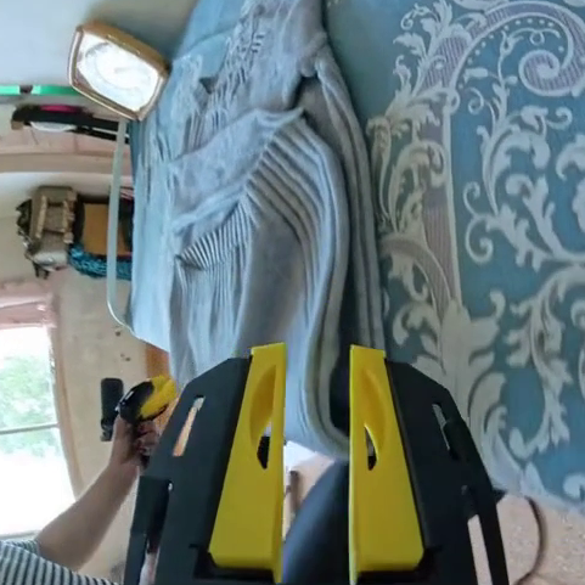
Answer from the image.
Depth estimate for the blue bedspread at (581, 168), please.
Maybe 15.5 cm.
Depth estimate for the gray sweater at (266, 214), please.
Maybe 36.8 cm.
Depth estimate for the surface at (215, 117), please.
Maybe 65.2 cm.
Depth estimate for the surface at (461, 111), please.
Maybe 22.8 cm.
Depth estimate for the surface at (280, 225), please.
Maybe 36.2 cm.
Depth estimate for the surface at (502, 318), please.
Maybe 19.2 cm.
